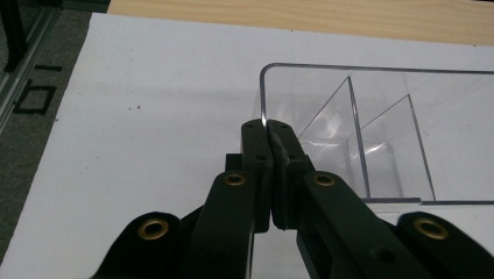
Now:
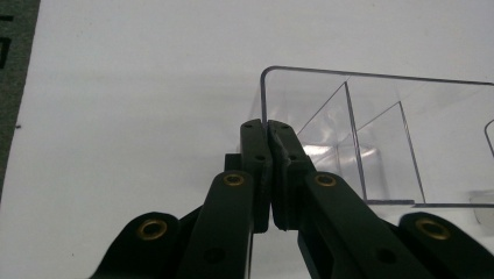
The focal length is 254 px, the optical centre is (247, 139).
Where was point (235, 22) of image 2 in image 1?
hidden
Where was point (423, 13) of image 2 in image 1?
[493, 146]
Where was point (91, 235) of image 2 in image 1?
out of view
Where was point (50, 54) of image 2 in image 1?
[49, 199]
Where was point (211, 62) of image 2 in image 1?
hidden
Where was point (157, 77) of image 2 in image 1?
hidden
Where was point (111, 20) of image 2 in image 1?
[121, 156]
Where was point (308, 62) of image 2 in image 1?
hidden
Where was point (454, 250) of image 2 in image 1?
on the gripper
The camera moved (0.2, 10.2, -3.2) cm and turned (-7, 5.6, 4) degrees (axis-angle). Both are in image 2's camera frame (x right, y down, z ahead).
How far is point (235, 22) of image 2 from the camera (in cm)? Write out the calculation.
In image 1: hidden, so can't triangulate
Depth by eye ≈ 23.7 cm
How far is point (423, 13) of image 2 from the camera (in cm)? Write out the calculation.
In image 1: (493, 146)
Lens distortion: small
Without the rotation = (493, 146) rotated by (7, -5.6, -4) degrees = (449, 100)
Parallax in y = 100 - 13 = 87 px
Pixels from centre = 100 - 139 = -39 px
Depth = (focal length · move down - pixels from centre · move ahead) / parallax = (254 · 10.2 - (-39) · (-3.2)) / 87 = (2590.8 - 124.8) / 87 = 2466 / 87 = 28.3 cm
